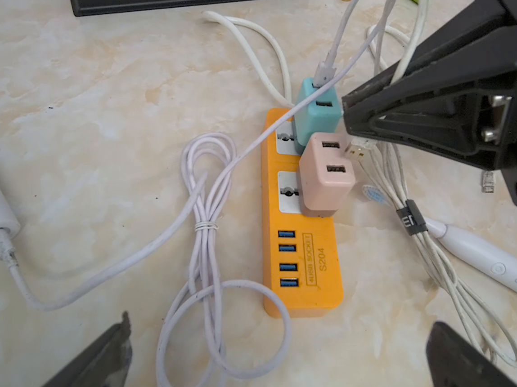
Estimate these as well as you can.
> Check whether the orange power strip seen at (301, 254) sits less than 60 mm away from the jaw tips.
No.
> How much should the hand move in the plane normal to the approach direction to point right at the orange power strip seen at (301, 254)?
14 mm right, then 52 mm down.
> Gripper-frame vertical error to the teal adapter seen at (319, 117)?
23 mm up.
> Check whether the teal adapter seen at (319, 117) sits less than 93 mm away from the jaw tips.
No.
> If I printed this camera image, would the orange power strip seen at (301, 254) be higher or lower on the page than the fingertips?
Higher.
